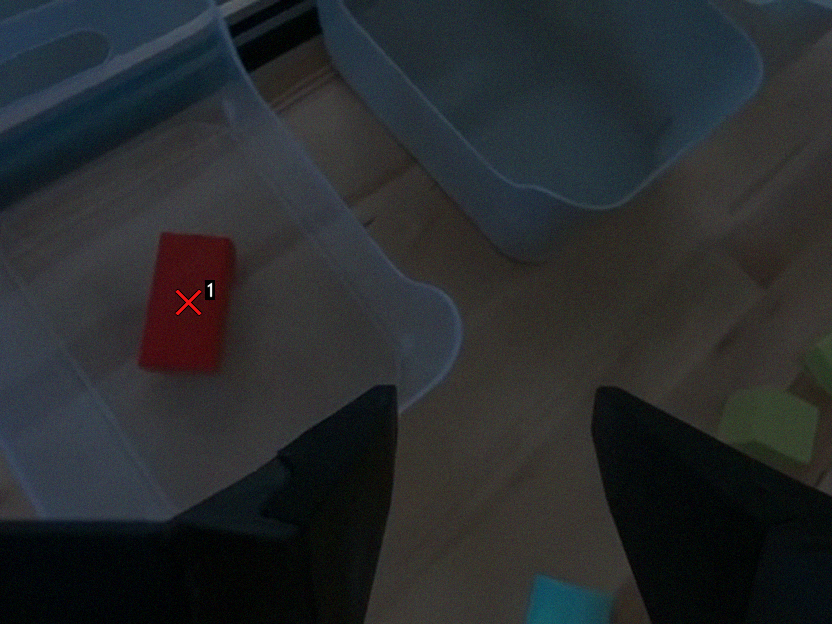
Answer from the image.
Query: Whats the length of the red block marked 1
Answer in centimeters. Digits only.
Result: 6.2
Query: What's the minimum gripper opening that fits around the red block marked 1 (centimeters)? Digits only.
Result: 3.4
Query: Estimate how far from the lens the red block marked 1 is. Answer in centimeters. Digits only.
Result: 24.5
